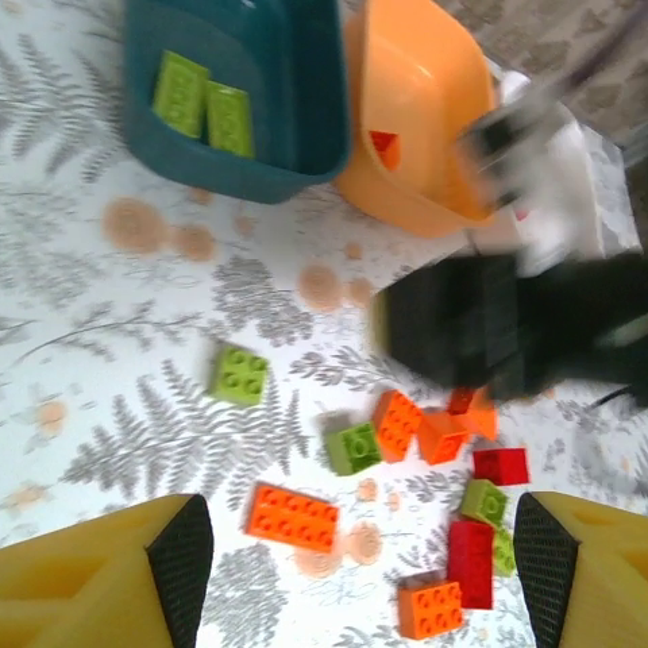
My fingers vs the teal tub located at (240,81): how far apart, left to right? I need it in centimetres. Something like 9.5 cm left.
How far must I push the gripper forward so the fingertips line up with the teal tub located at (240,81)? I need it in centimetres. It's 40.5 cm.
